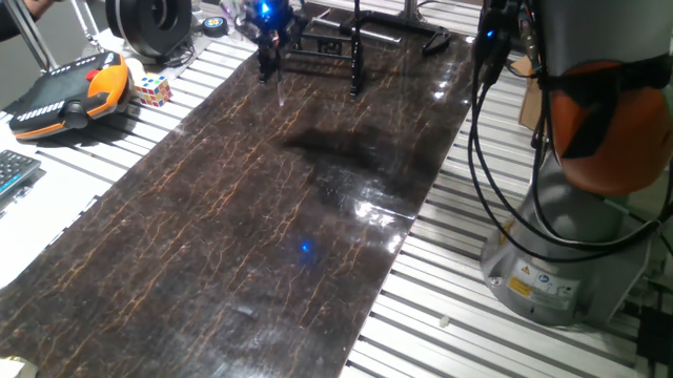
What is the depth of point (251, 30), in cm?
88.1
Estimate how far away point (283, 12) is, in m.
0.810
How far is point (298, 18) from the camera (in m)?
0.853
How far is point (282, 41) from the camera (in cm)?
89.5
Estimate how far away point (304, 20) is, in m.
0.856
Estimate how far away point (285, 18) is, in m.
0.843
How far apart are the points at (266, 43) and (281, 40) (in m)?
0.029
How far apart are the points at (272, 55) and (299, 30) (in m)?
0.087
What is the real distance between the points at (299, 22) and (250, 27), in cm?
9.1
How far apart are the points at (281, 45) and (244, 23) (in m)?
0.081
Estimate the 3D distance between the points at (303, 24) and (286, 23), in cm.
3.0
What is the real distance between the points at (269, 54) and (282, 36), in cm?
6.9
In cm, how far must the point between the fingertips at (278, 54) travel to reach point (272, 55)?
1.8
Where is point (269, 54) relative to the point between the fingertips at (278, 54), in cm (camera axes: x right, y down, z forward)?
-1.5, 0.3, -1.1
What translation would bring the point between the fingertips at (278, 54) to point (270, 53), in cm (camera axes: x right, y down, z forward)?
-1.2, 0.4, -2.0
